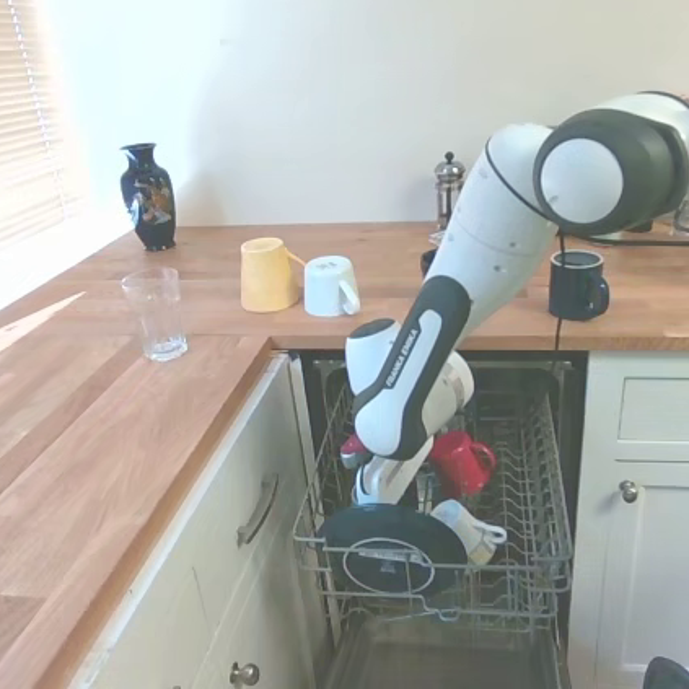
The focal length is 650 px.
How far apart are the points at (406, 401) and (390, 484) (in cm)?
21.4
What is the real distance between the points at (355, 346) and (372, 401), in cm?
11.7
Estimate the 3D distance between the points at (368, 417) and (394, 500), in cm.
20.6
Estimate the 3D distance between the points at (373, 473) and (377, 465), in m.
0.017
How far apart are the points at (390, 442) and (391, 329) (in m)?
0.167
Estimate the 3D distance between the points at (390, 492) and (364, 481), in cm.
5.6
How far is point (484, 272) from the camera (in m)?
0.680
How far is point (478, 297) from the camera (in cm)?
68.3
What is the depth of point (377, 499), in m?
0.866
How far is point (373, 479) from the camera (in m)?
0.864
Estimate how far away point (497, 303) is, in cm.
70.4
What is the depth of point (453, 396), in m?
0.811
